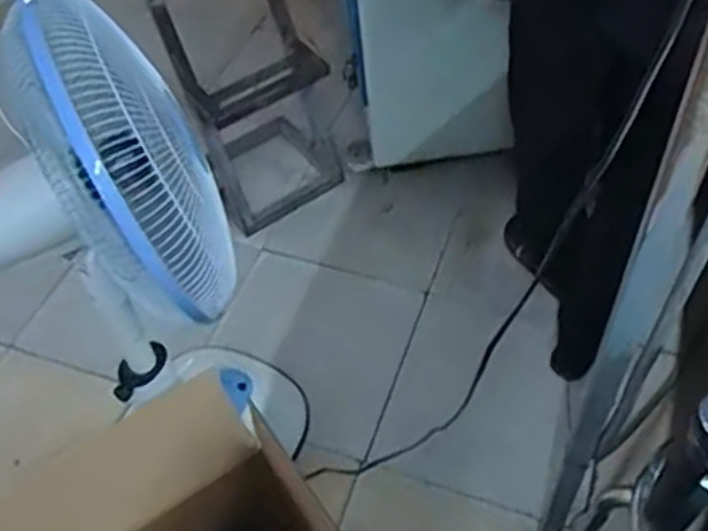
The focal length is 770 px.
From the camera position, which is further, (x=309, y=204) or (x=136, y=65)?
(x=309, y=204)

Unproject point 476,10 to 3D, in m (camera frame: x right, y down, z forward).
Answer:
(0.240, -0.500, 1.451)

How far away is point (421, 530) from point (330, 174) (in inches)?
34.46

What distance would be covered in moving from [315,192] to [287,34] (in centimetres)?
39.8

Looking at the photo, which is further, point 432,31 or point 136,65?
point 432,31

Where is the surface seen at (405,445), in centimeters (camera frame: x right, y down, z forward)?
(9.9, 33.7, 148.4)

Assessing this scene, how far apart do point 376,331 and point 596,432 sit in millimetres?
710

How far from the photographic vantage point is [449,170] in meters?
1.863

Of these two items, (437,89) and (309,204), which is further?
(309,204)

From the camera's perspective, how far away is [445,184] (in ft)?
6.084

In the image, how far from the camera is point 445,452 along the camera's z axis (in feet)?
4.744

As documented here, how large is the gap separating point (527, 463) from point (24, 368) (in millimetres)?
1040

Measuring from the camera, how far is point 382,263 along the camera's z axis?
1820 millimetres

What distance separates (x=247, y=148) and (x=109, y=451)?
851 mm

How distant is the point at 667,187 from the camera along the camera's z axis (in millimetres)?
616

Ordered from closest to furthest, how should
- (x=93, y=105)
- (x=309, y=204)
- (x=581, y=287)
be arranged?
(x=93, y=105)
(x=581, y=287)
(x=309, y=204)

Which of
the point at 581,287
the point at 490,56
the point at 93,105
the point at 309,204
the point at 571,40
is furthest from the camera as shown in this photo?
the point at 309,204

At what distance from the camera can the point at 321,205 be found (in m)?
1.906

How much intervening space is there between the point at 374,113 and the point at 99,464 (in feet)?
3.038

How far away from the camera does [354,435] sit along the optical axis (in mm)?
1505

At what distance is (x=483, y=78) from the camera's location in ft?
5.240

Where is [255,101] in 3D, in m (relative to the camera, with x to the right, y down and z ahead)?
(-0.211, -0.354, 1.620)

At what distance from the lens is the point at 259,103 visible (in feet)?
5.334
